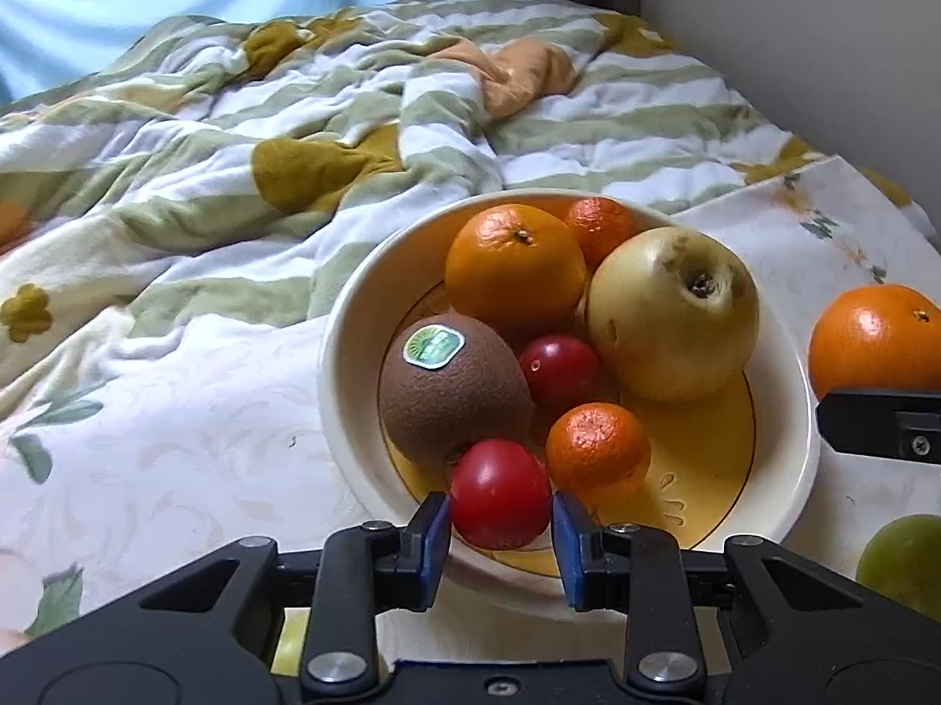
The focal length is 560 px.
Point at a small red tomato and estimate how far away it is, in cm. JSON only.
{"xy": [499, 483], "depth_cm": 13.8}
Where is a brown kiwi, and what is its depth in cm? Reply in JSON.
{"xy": [470, 398], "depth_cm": 18.1}
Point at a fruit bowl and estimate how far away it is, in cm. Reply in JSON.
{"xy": [733, 456], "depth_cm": 21.7}
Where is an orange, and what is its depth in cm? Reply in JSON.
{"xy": [887, 337], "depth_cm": 12.7}
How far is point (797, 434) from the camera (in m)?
0.199
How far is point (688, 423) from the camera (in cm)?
22.4
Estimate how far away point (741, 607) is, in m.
0.082
